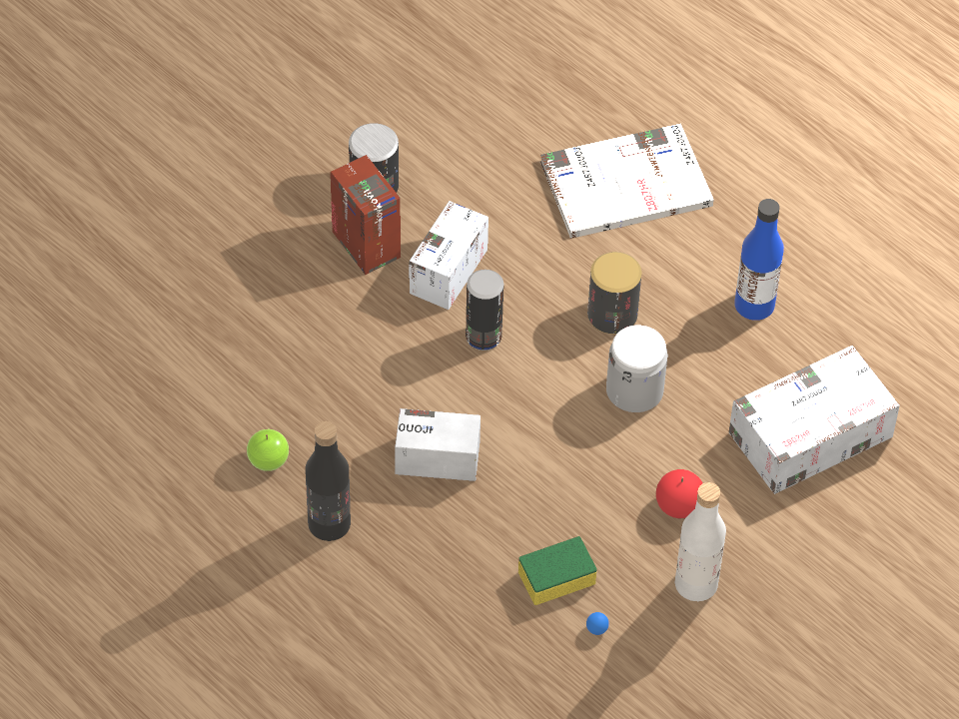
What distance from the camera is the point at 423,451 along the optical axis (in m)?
4.405

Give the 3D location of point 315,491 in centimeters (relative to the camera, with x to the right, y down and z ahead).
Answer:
(-22.5, 18.1, 429.8)

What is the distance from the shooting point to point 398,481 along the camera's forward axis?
4.451m

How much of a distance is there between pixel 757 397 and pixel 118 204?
1.023m

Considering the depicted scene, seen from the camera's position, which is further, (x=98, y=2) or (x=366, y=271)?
(x=98, y=2)

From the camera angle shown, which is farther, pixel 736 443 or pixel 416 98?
pixel 416 98

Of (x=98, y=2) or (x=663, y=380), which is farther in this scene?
(x=98, y=2)

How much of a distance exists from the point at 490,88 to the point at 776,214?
626 millimetres

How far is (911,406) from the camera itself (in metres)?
4.542

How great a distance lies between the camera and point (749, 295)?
458.3 centimetres

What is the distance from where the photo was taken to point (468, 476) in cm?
444.6

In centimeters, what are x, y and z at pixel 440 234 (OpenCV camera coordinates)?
(-5.8, -18.4, 460.9)

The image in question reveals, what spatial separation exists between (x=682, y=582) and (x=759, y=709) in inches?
8.19

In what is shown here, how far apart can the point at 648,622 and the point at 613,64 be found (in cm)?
101.5

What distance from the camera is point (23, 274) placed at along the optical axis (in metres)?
4.655

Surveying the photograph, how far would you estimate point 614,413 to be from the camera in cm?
452.6

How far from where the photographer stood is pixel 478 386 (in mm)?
4549
